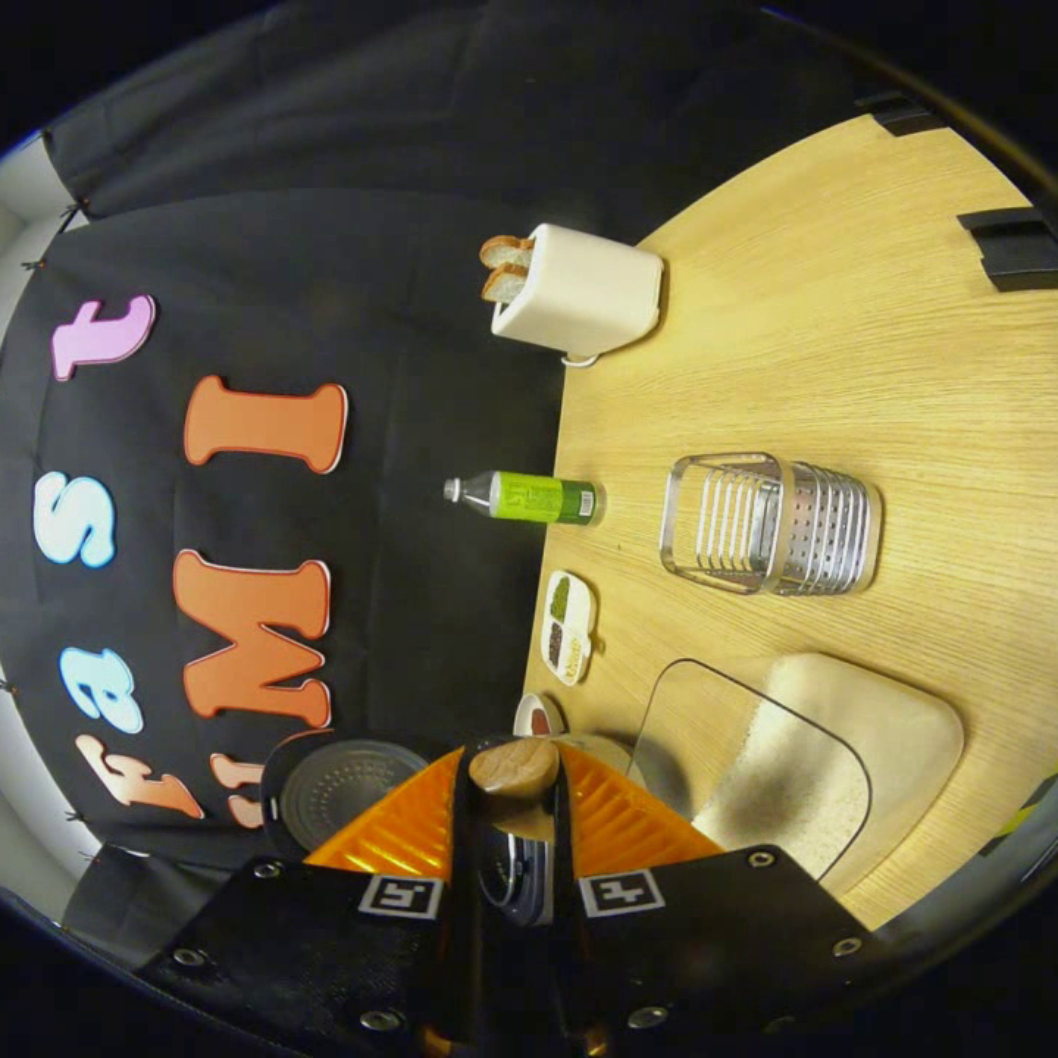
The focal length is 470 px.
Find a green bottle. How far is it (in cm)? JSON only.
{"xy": [529, 497], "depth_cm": 56.1}
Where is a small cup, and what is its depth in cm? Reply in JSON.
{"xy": [537, 716], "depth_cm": 70.5}
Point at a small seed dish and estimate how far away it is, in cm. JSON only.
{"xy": [569, 628], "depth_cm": 64.3}
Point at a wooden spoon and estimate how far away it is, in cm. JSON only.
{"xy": [513, 770], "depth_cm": 11.6}
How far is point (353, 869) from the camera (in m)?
0.073
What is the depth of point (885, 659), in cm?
19.3
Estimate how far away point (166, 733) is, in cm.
74.3
